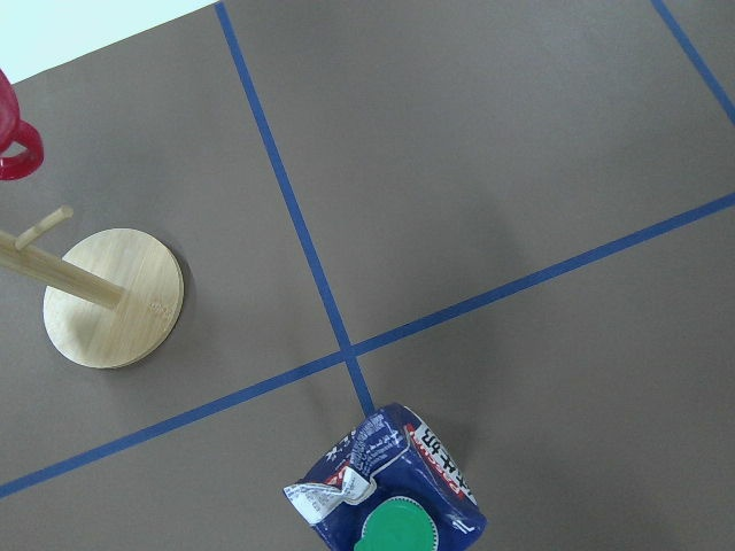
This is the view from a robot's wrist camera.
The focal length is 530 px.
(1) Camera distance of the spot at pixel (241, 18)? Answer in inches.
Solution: 21.7 inches
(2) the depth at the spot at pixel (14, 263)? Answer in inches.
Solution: 13.8 inches
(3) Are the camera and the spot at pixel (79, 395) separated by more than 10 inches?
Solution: yes
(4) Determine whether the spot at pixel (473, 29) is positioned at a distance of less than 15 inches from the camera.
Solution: no
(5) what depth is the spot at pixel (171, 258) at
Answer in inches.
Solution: 18.7 inches
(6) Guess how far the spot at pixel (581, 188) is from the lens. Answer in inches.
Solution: 18.5 inches
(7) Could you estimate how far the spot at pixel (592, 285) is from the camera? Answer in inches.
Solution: 17.6 inches
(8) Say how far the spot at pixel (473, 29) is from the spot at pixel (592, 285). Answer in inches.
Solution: 10.8 inches
